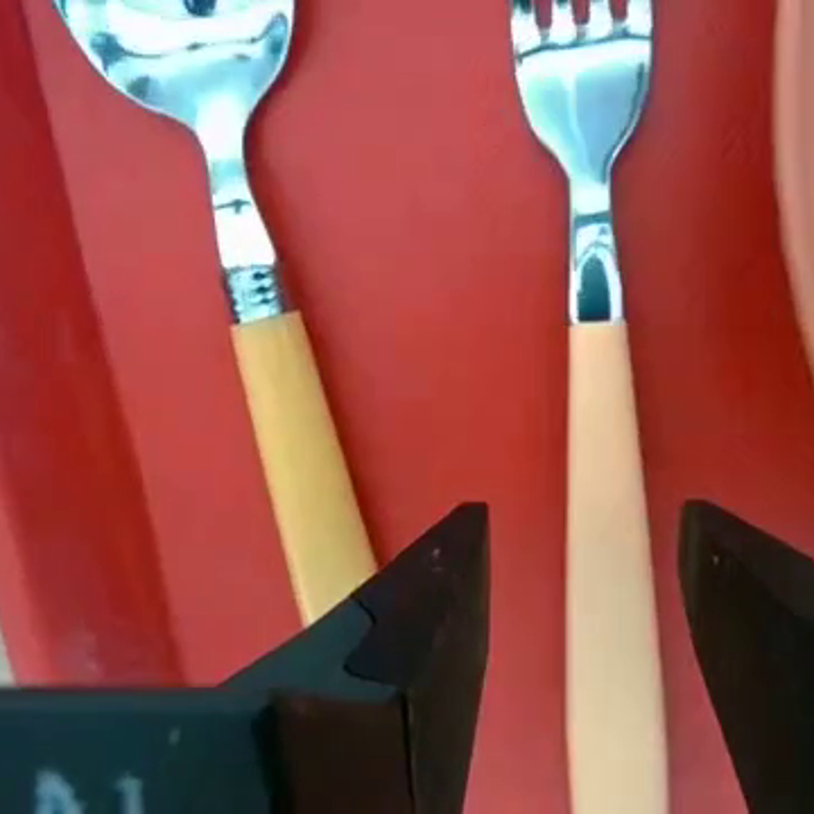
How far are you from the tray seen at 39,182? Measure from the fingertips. About 0.127 m
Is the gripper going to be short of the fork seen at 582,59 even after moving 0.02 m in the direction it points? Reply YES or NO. YES
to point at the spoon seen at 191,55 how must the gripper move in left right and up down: Left by 0.071 m; up by 0.072 m
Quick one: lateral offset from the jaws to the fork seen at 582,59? Right by 0.003 m
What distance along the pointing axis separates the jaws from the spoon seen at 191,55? About 0.056 m
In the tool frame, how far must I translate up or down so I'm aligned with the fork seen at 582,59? Up by 0.071 m
